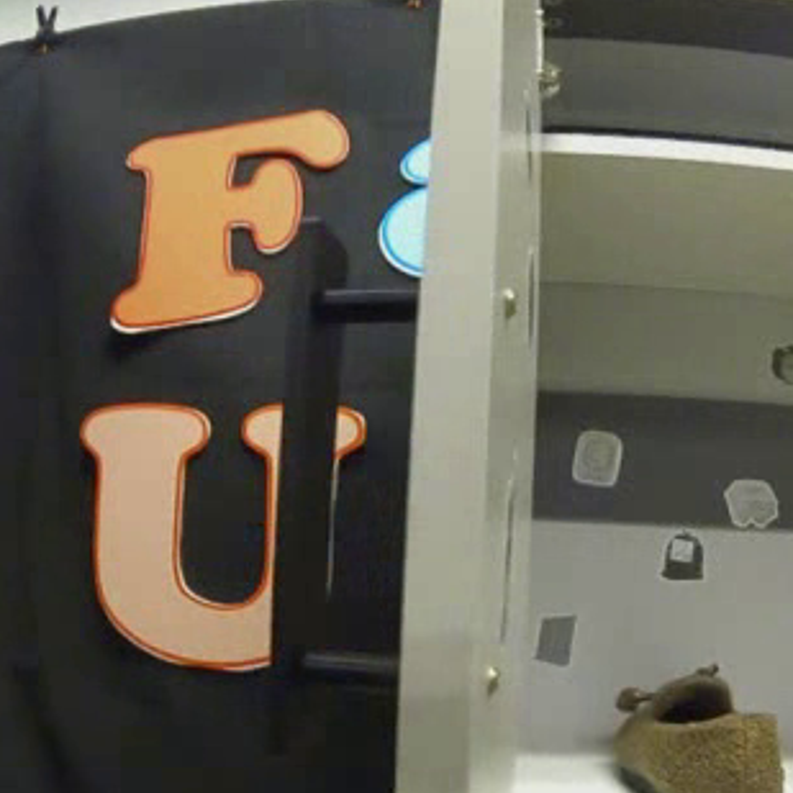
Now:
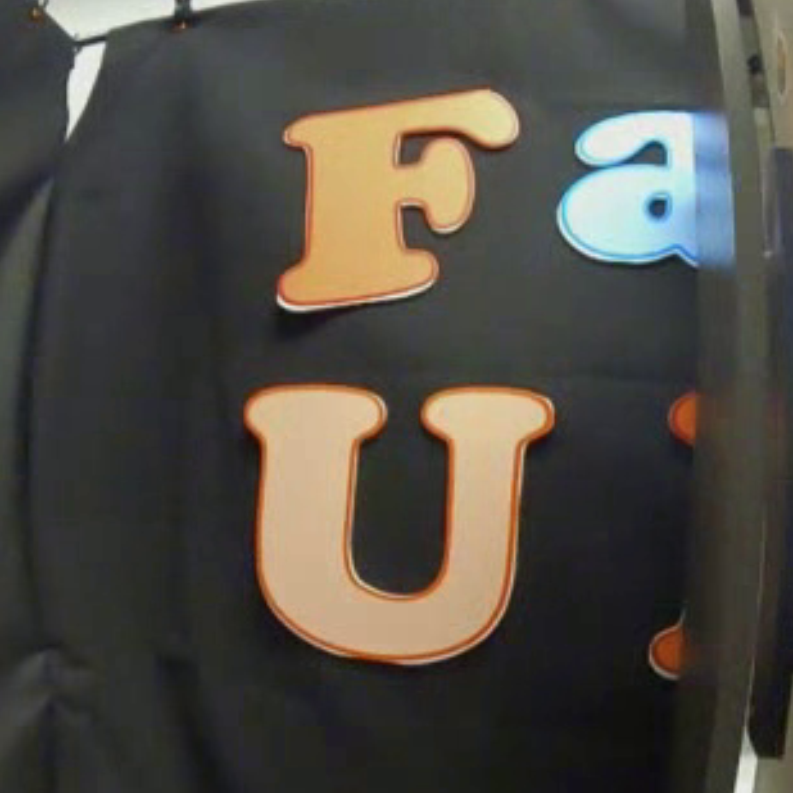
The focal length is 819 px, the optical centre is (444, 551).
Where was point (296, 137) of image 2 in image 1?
[138, 160]
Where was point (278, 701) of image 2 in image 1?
[120, 708]
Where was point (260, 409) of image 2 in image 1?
[95, 428]
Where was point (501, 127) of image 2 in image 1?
[331, 147]
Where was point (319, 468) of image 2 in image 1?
[150, 484]
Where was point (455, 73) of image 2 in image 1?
[292, 94]
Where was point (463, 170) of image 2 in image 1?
[291, 191]
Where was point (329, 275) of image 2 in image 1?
[160, 297]
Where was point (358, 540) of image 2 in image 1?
[186, 552]
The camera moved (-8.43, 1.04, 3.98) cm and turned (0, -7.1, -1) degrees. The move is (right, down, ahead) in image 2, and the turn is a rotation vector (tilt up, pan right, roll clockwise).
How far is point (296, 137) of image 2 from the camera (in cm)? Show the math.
Match in image 1: (138, 160)
Lens distortion: too large to triangulate
Estimated depth ≈ 87.1 cm
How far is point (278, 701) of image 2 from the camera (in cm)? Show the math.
Match in image 1: (120, 708)
Lens distortion: too large to triangulate
Estimated depth ≈ 89.5 cm
